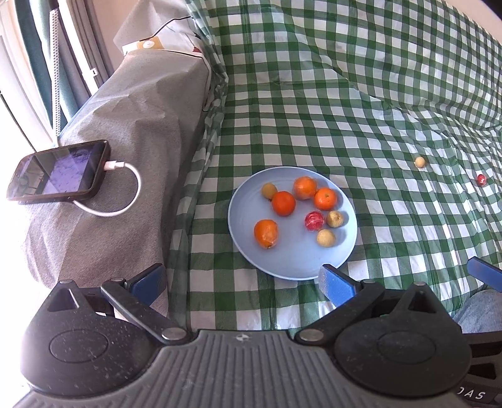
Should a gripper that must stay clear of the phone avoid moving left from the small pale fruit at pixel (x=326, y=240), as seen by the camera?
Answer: yes
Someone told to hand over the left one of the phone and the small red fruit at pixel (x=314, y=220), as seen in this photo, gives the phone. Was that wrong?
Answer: no
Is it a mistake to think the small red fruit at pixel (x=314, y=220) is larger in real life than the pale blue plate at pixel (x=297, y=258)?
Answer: yes
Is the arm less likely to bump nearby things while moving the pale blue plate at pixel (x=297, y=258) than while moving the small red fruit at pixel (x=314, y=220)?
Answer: no
